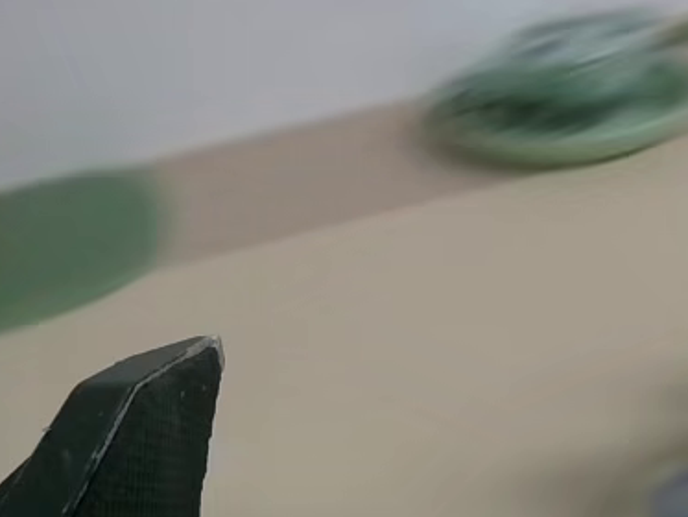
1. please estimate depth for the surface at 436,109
Approx. 22.2 inches
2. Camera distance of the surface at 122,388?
Approx. 3.0 inches
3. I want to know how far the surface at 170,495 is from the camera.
Approx. 3.2 inches
